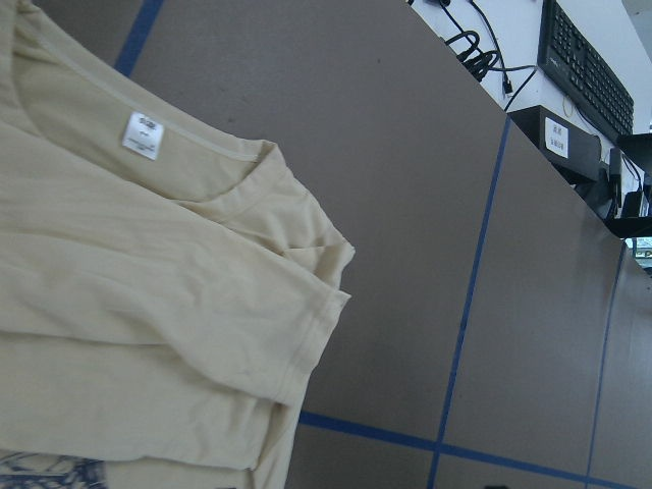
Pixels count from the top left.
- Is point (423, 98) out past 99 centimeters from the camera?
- nope
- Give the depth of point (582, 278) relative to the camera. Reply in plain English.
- 72.8 centimeters, roughly.
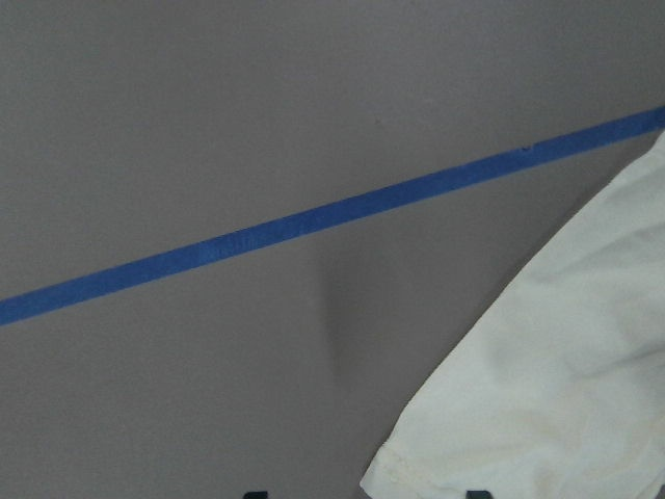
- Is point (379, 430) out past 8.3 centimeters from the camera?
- yep
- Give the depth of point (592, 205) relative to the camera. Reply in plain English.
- 21.2 centimeters, roughly.
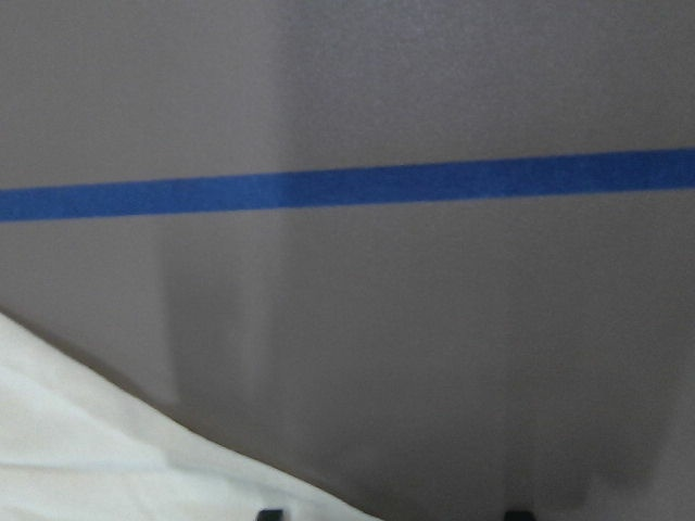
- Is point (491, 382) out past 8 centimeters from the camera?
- yep
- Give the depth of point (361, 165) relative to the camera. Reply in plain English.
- 13.8 centimeters, roughly.
